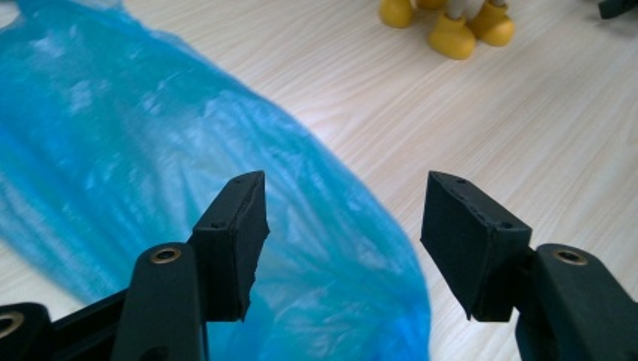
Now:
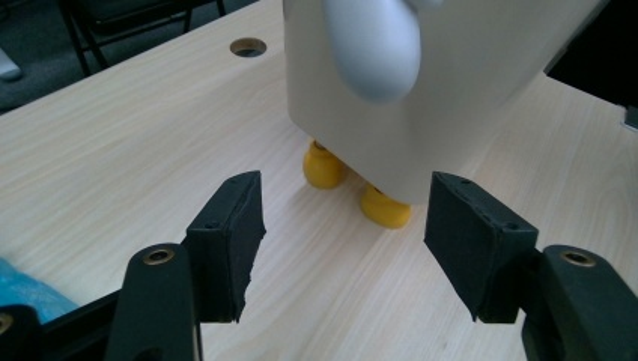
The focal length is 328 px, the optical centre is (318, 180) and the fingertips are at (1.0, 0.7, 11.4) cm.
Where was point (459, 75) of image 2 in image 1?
out of view
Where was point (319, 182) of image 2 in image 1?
[392, 21]
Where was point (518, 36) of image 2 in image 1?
out of view
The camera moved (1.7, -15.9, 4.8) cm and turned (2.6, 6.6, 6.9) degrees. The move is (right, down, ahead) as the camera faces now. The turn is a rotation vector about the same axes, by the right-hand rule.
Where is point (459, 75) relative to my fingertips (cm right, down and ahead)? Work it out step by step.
Match in image 1: out of view, so can't triangulate
Depth ≈ 15.7 cm
Right of the camera = (x − centre x) × depth / focal length = (459 − 318) × 15.7 / 328 = 6.7 cm
Down from the camera = (y − centre y) × depth / focal length = (75 − 180) × 15.7 / 328 = -5.0 cm
Offset = (right, down, depth) − fingertips = (6.7, -5.0, 15.7) − (1.0, 0.7, 11.4) = (5.7, -5.7, 4.3) cm
Would the fingertips close on that exact spot? no
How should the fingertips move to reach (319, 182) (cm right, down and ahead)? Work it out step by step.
Match in image 1: (392, 21)
Lens distortion: small
Corrected for the turn = (392, 21) rotated by (-2.6, -6.6, -6.9) degrees = (334, 36)
Shift in y = 36 − 182 = -146 px
Pixels from centre = 36 − 180 = -144 px
Depth = (focal length × move down − pixels from centre × move ahead) / shift = (328 × (-15.9) − (-144) × 4.8) / (-146) = (-5215.2 − (-691.2)) / (-146) = -4524 / (-146) = 31.0 cm
Right of the camera = (x − centre x) × depth / focal length = (319 − 318) × 31.0 / 328 = 0.1 cm
Down from the camera = (y − centre y) × depth / focal length = (182 − 180) × 31.0 / 328 = 0.2 cm
Offset = (right, down, depth) − fingertips = (0.1, 0.2, 31.0) − (1.0, 0.7, 11.4) = (-0.9, -0.5, 19.6) cm
Would the fingertips close on that exact spot? no
